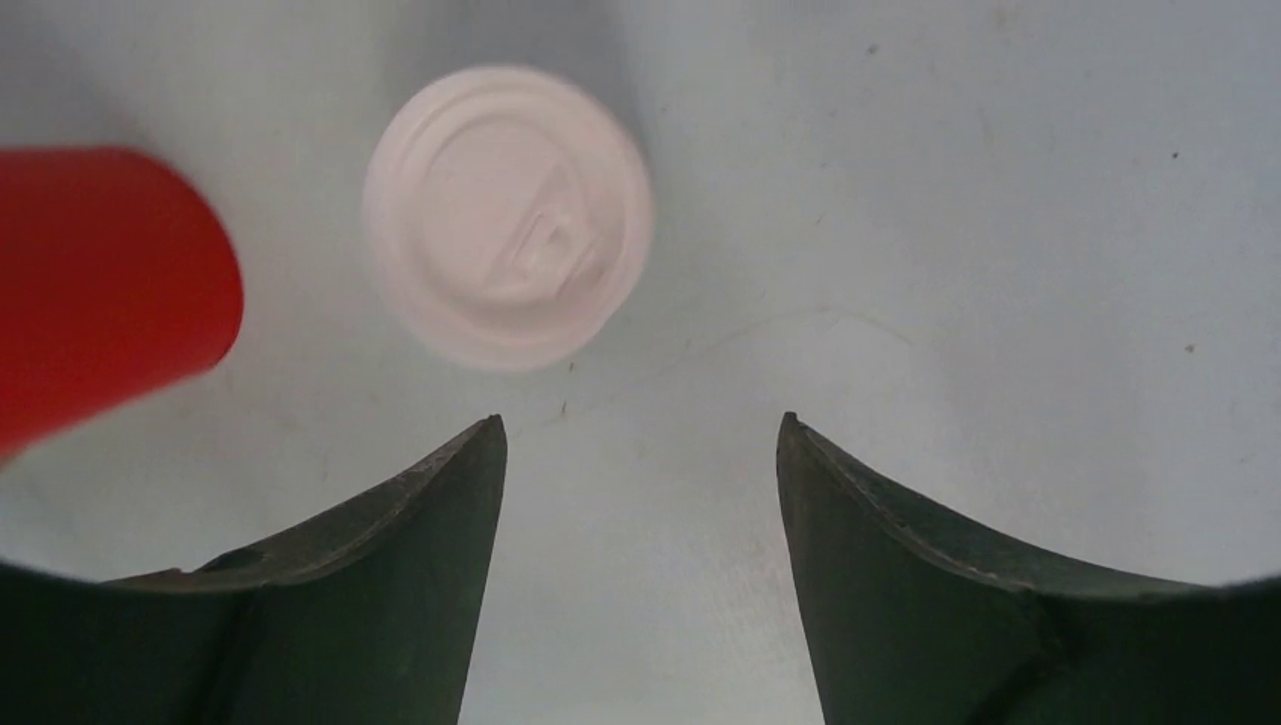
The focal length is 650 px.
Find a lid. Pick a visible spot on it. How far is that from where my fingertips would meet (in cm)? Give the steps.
Where the fingertips would meet: pixel (639, 437), depth ≈ 14.9 cm
Lid: pixel (509, 204), depth ≈ 22.0 cm
Forward = object depth − fingertip depth = 22.0 − 14.9 = 7.1 cm
Right of the fingertips ≈ -4.5 cm
Down from the fingertips ≈ -7.0 cm
Straight-line distance = √(forward² + right² + down²) = √(7.1² + (-4.5)² + (-7.0)²) = 10.9 cm
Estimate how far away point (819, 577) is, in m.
0.116
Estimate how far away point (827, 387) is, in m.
0.253
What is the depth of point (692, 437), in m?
0.269
